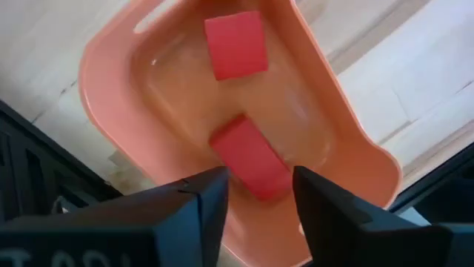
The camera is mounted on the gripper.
[request] Straight-line from the fingertips, is the orange tray at 158,104 at most 5 centimeters away?
[reply] no
[request] Taking the orange tray at 158,104 as reference, does the red block at 234,30 lie to the right or left of it in the picture?
[reply] right
[request] In the camera frame, which vertical direction should the end effector take to reach the red block at 234,30: down or up?
[reply] up
